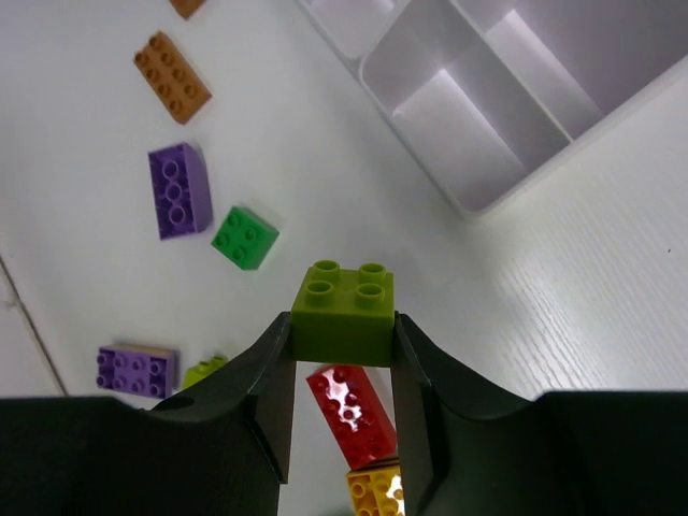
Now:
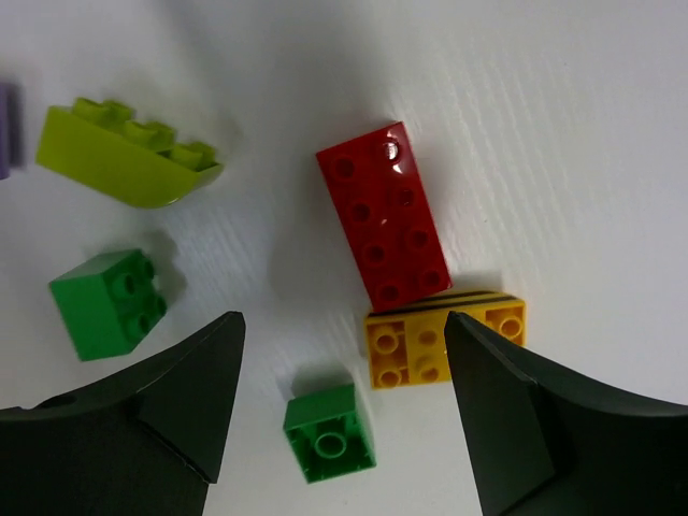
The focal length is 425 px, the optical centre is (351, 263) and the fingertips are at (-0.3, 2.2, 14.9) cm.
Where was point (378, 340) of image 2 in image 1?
[353, 488]
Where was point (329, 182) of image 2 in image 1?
[314, 392]
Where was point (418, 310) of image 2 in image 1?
[376, 467]
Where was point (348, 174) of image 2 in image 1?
[324, 386]
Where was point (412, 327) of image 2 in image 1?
[373, 479]
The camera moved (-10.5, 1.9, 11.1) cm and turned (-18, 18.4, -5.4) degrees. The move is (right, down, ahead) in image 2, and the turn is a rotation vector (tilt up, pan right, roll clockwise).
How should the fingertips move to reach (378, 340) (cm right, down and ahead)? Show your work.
In image 1: (353, 488)
Lens distortion: small
Corrected for the turn = (353, 488) rotated by (18, -18.4, 5.4) degrees = (204, 337)
Disparity in x = 204 - 378 = -174 px
Pixels from centre = 204 - 351 = -147 px
Depth = (focal length * move right - pixels from centre * move ahead) / disparity = (425 * (-10.5) - (-147) * 11.1) / (-174) = (-4462.5 - (-1631.7)) / (-174) = -2830.8 / (-174) = 16.3 cm
Right of the camera = (x - centre x) * depth / focal length = (378 - 351) * 16.3 / 425 = 1.0 cm
Down from the camera = (y - centre y) * depth / focal length = (340 - 263) * 16.3 / 425 = 3.0 cm
Offset = (right, down, depth) - fingertips = (1.0, 3.0, 16.3) - (-0.3, 2.2, 14.9) = (1.3, 0.8, 1.4) cm
Would closing now pinch that exact spot? maybe
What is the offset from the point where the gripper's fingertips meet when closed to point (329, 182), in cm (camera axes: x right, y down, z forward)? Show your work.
In image 1: (314, 392)
Lens distortion: small
Corrected for the turn = (314, 392) rotated by (18, -18.4, 5.4) degrees = (165, 248)
Disparity in x = 165 - 329 = -164 px
Pixels from centre = 165 - 351 = -186 px
Depth = (focal length * move right - pixels from centre * move ahead) / disparity = (425 * (-10.5) - (-186) * 11.1) / (-164) = (-4462.5 - (-2064.6)) / (-164) = -2397.9 / (-164) = 14.6 cm
Right of the camera = (x - centre x) * depth / focal length = (329 - 351) * 14.6 / 425 = -0.8 cm
Down from the camera = (y - centre y) * depth / focal length = (182 - 263) * 14.6 / 425 = -2.8 cm
Offset = (right, down, depth) - fingertips = (-0.8, -2.8, 14.6) - (-0.3, 2.2, 14.9) = (-0.5, -5.0, -0.3) cm
Would closing now pinch that exact spot? no
